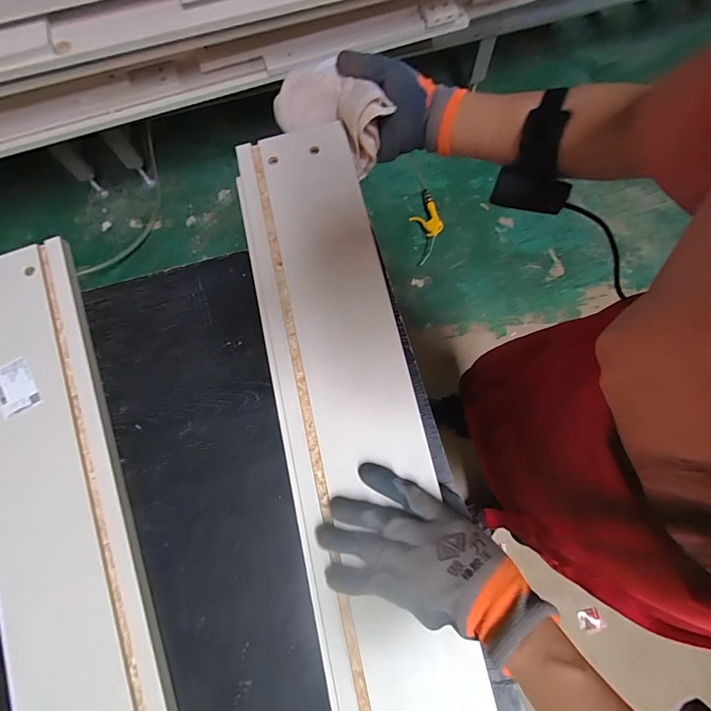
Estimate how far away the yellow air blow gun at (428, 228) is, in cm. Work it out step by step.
Edge pixels: (426, 189), (419, 266)
Actual size ≈ 24.7 cm
Size in pixels = sqrt((426 - 419)^2 + (266 - 189)^2) = 77 px
Focal length ≈ 410 px
Distance = focal length * actual size / size in pixels = 410 * 24.7 / 77 = 131.5 cm
